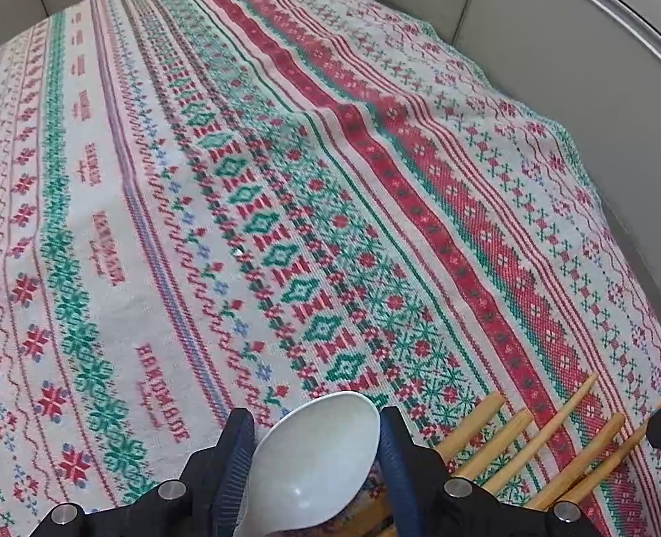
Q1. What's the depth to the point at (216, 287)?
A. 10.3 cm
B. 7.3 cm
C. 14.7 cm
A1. C

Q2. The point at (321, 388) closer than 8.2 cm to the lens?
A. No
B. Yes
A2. A

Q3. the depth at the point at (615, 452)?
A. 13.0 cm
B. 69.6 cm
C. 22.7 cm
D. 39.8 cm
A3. A

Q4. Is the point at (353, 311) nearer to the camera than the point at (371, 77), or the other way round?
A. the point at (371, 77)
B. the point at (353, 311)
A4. B

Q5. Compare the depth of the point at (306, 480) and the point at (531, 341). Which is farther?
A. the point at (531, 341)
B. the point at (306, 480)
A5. A

